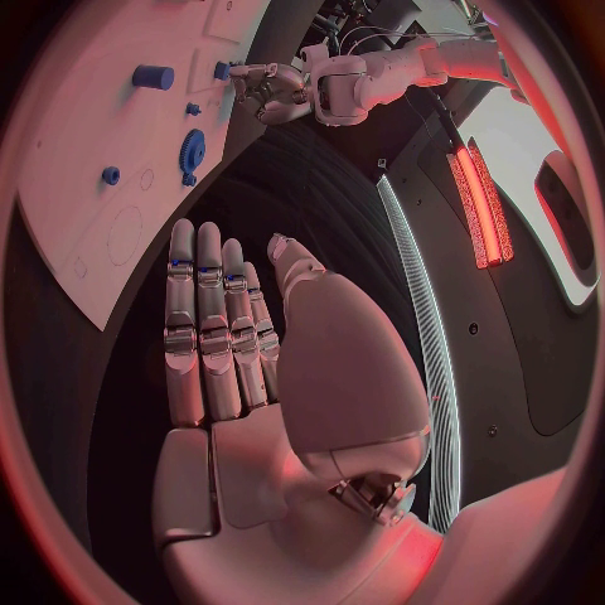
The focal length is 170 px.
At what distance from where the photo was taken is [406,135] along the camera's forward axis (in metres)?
2.05

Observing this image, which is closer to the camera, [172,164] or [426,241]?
[172,164]

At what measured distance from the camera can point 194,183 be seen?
238 millimetres

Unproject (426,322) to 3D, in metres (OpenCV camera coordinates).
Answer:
(1.367, 0.171, 1.492)

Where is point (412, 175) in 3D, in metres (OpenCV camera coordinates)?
(1.746, -1.540, 1.955)

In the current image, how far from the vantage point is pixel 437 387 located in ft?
3.90

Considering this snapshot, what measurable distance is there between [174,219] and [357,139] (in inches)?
124.02

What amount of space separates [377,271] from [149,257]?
149.8 cm

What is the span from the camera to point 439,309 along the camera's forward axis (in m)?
1.37

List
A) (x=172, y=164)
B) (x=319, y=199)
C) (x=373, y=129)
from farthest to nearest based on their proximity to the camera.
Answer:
(x=373, y=129), (x=319, y=199), (x=172, y=164)

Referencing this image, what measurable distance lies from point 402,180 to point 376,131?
0.83m

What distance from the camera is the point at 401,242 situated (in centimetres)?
206.3

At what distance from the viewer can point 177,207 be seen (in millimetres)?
262

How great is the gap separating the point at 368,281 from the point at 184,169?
1.23 m

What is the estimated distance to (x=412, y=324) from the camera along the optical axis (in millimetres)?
1518

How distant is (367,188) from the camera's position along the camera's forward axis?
2.33 metres

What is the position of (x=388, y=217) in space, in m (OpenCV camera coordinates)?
(1.482, -1.107, 2.405)

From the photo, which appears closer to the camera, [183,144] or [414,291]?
[183,144]

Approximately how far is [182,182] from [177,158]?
0.166 feet

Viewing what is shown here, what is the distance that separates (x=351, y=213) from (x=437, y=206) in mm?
1224

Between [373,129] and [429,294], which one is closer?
[429,294]

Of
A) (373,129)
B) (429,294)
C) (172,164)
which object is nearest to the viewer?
(172,164)

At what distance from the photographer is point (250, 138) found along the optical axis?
19.32 inches
